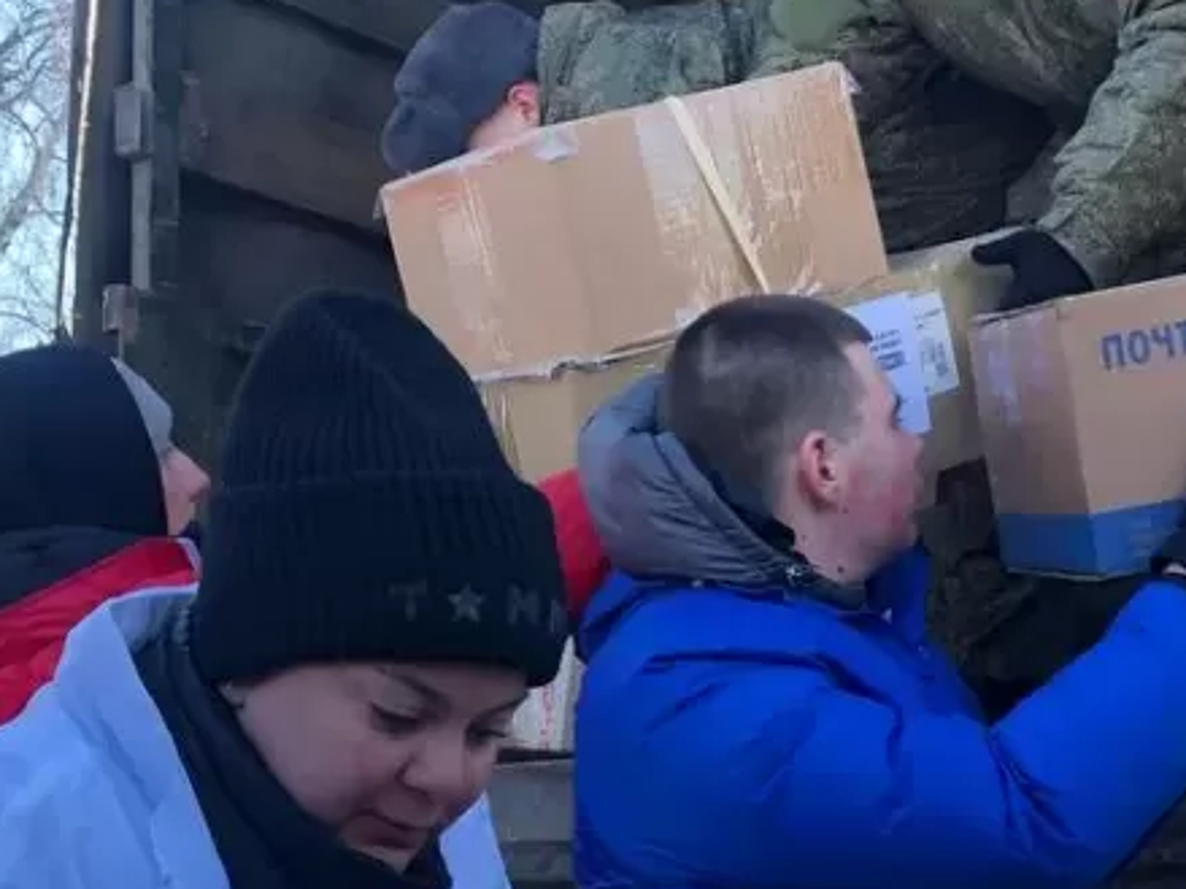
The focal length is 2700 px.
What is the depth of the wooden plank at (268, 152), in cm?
400.8
